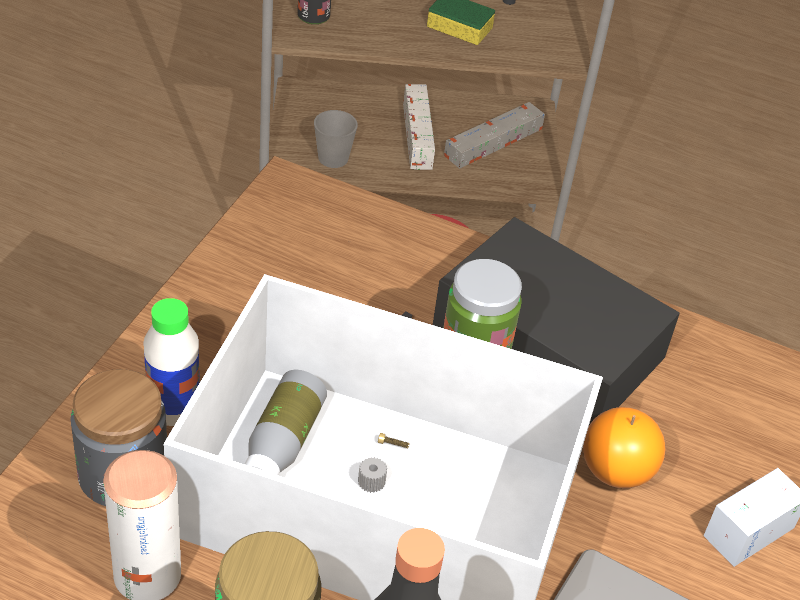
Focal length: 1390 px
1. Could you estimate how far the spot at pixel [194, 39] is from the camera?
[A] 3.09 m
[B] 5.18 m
A
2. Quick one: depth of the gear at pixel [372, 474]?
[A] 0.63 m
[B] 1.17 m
B
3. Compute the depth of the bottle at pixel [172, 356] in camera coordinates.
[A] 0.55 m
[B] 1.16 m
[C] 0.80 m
B
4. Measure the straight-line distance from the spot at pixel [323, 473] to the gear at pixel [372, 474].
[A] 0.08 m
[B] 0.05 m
B
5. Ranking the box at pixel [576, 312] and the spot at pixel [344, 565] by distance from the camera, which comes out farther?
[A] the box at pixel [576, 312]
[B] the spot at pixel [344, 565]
A
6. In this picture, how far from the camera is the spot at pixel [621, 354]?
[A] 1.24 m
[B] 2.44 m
A
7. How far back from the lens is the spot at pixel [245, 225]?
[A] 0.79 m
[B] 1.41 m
B
